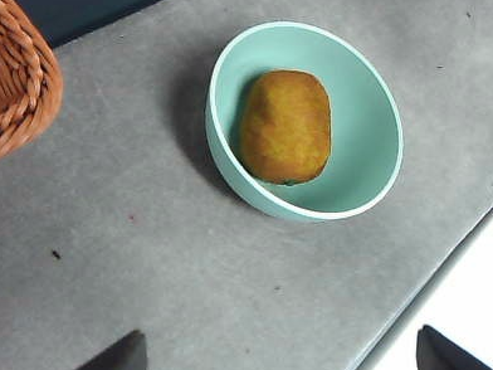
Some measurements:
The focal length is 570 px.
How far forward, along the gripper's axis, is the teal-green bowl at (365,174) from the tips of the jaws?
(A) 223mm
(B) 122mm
A
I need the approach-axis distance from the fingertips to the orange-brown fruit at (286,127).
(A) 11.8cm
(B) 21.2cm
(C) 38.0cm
B
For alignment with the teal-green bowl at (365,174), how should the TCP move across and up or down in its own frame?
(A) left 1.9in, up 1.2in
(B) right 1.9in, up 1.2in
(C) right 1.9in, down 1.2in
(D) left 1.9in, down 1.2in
C
